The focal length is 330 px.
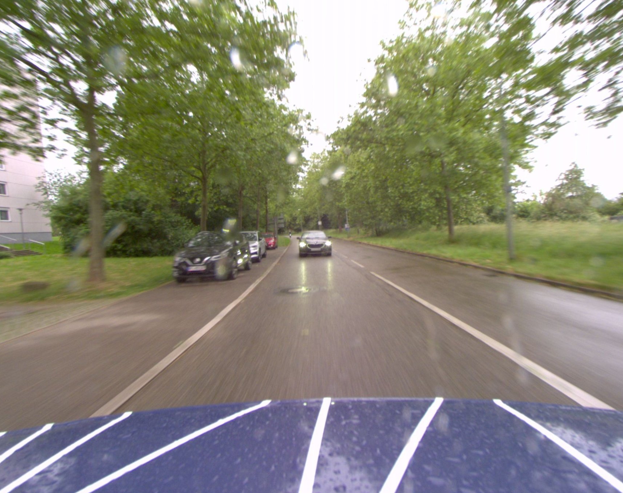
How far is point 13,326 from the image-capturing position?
6.96 m

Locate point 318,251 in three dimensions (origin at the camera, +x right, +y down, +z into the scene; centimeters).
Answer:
(43, 24, 1862)

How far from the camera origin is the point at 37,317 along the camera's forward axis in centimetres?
777

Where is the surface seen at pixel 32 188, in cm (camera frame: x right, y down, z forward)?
(-3129, -655, 3893)

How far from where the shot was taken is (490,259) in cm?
1245

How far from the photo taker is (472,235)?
17730 mm

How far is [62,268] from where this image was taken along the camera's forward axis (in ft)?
51.9

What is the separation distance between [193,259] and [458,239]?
46.8 feet

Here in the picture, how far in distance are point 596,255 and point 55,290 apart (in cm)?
1607

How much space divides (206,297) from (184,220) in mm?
20580

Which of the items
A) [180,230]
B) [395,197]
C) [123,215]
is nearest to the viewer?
[123,215]

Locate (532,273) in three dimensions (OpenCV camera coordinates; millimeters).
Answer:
(6207, 742, 9029)

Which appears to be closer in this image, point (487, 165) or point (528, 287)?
point (528, 287)

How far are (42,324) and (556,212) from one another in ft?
200

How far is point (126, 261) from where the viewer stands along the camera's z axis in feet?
62.9

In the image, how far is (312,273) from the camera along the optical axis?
12.4 meters

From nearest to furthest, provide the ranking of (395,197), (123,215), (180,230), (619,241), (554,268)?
1. (554,268)
2. (619,241)
3. (123,215)
4. (180,230)
5. (395,197)

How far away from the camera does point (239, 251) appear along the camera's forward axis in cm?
1159

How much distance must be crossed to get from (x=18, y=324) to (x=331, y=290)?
6.71 metres

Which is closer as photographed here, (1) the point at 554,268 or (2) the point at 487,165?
(1) the point at 554,268

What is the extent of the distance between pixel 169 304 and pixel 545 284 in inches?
358

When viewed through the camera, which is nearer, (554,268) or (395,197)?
(554,268)

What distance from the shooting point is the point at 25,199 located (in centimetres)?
3778
